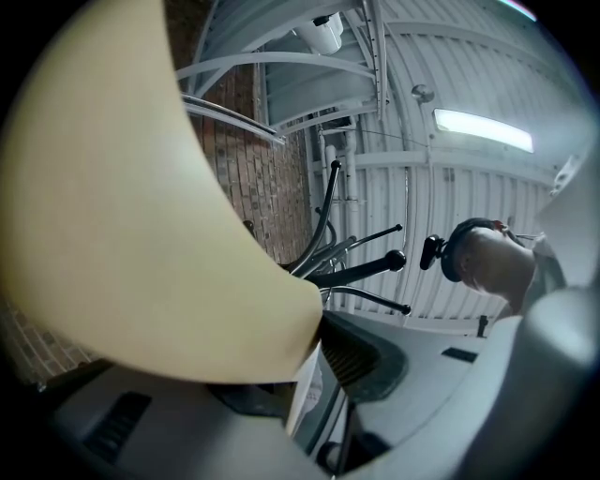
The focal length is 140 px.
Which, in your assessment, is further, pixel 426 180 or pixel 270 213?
pixel 426 180

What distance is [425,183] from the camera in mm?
1155

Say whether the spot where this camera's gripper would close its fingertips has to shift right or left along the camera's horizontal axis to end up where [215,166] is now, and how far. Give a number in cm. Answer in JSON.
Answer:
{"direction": "left", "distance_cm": 39.2}

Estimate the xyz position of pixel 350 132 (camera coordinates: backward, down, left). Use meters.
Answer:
(-1.075, -1.007, -0.439)

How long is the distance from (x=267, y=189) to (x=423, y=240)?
168.5cm

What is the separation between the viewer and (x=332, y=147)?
112.6cm

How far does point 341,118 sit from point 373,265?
167.6cm

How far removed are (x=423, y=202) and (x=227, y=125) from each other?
180.6 centimetres

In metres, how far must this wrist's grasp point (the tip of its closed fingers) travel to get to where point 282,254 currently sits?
0.932

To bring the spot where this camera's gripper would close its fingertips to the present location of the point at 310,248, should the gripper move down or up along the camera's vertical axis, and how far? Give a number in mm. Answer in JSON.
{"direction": "up", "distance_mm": 42}

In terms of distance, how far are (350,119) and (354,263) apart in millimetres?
1384

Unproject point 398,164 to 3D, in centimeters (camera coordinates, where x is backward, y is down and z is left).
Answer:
(-115.4, -77.9, -96.6)

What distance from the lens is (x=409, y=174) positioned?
1.211 m

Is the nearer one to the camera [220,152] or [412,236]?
[220,152]

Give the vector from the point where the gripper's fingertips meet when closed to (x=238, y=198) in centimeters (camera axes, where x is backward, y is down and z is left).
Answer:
(-54.7, -27.3, 32.7)

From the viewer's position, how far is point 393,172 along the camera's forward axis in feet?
4.230

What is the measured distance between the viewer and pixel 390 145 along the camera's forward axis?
1.208m

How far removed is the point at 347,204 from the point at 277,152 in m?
0.743

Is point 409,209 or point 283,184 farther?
point 409,209

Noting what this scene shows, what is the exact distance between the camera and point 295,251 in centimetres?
120.1

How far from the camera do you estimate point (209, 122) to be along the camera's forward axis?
0.449 metres

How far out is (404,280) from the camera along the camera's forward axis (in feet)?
5.018

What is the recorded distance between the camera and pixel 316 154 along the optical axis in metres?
1.391

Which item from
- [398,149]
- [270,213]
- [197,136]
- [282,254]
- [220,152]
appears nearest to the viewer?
[197,136]

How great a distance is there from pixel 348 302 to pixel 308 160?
1.627 metres

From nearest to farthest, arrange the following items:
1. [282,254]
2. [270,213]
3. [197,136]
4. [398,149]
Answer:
1. [197,136]
2. [270,213]
3. [282,254]
4. [398,149]

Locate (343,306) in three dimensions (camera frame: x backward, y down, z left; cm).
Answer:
(-164.6, 80.2, -51.5)
